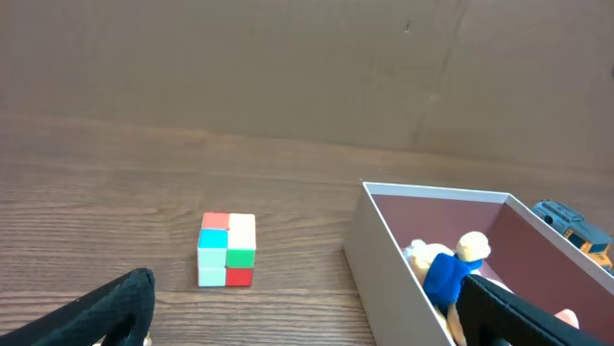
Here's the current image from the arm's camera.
- depth of pixel [181, 222]
A) 51.9 cm
B) 36.0 cm
C) 74.9 cm
D) 108.0 cm
- B
- What's the distance from my viewpoint to pixel [100, 64]?
A) 81.9 cm
B) 50.5 cm
C) 132.7 cm
D) 215.1 cm
- B
- How far is pixel [297, 220] from me, looking through this camera?
A) 21.3 cm
B) 40.3 cm
- B
- Next: depth of pixel [99, 35] minus depth of pixel [356, 325].
A) 20.0 cm
B) 12.2 cm
C) 32.9 cm
D) 7.4 cm
- A
